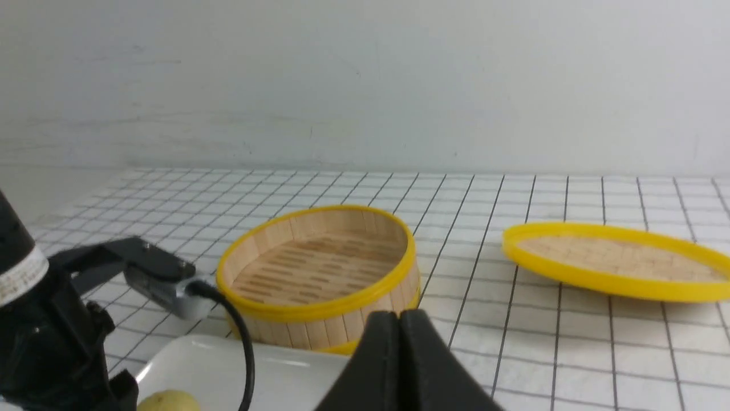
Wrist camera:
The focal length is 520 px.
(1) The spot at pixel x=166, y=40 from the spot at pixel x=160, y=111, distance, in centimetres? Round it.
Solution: 15
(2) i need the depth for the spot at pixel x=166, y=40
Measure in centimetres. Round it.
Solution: 95
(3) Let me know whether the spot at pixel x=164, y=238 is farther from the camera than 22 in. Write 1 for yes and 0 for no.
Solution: 1
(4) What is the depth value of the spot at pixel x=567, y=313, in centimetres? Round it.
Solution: 52
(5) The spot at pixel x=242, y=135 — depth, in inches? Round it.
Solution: 39
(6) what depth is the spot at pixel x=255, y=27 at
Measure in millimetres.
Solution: 877
